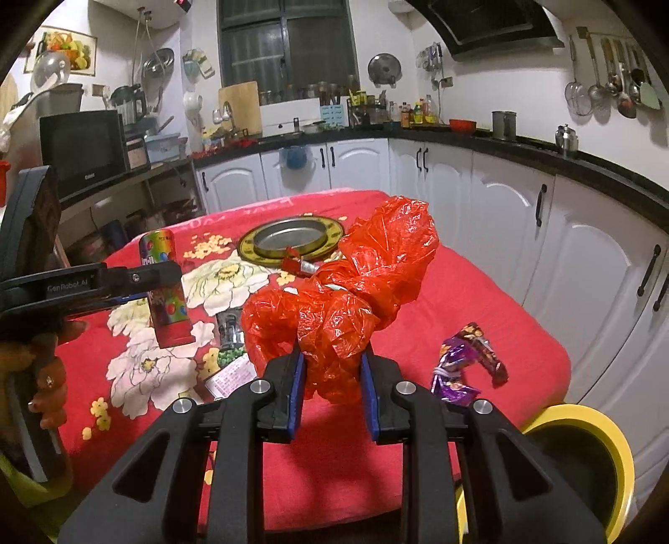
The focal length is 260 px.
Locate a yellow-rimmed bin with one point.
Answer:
(585, 423)

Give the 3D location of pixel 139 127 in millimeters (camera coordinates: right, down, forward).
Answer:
(-857, -654, 753)

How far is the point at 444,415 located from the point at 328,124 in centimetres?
213.6

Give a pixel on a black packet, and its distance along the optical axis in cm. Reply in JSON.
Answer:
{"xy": [230, 331], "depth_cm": 26.0}

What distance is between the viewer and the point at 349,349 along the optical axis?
0.324 feet

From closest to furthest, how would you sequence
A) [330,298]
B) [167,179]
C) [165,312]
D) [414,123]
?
[330,298], [165,312], [167,179], [414,123]

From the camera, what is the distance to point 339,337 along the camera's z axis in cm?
10.0

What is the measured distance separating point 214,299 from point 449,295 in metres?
0.314

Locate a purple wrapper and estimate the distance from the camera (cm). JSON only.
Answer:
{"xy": [464, 360], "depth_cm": 18.8}

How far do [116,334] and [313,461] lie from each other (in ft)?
1.119

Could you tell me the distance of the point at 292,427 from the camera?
0.066 metres

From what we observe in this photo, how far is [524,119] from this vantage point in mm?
883

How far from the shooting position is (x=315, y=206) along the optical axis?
1.961 feet

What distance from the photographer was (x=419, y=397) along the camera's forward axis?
0.072 metres

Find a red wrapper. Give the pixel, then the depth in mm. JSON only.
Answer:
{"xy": [299, 262], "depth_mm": 363}

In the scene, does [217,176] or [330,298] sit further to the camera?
[217,176]

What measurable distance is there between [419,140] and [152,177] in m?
1.639

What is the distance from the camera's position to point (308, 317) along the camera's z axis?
0.106 meters

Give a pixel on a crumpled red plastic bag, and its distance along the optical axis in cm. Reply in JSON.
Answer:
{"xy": [347, 301], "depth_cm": 11.2}

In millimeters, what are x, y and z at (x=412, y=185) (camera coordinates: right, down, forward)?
(461, -516, 1367)

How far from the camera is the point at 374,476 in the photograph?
0.145 meters

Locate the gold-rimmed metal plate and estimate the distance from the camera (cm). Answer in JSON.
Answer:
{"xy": [246, 247], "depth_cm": 45.4}

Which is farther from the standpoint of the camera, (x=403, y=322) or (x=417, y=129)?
(x=417, y=129)
